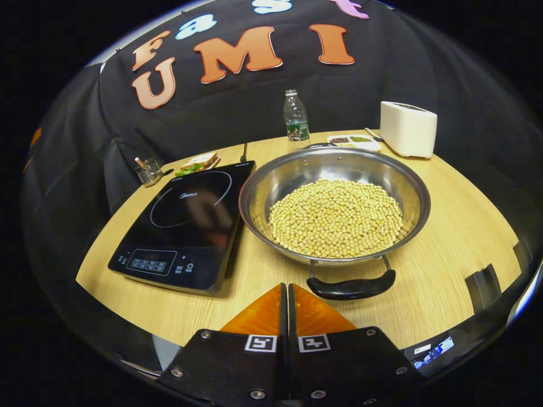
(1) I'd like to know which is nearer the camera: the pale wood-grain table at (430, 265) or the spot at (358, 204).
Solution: The pale wood-grain table at (430, 265)
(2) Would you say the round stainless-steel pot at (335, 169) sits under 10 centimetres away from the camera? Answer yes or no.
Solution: No
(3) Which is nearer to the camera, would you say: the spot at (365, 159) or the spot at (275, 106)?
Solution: The spot at (365, 159)
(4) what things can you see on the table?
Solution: black cooktop, metal pan of beans, plastic bottle, white boxy appliance, sandwich-like item, small tray
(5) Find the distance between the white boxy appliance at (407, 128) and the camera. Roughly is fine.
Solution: 33 centimetres
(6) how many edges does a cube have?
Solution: 12
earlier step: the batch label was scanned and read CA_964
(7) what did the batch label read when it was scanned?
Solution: CA_964
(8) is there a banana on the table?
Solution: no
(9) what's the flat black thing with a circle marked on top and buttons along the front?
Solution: an induction cooktop
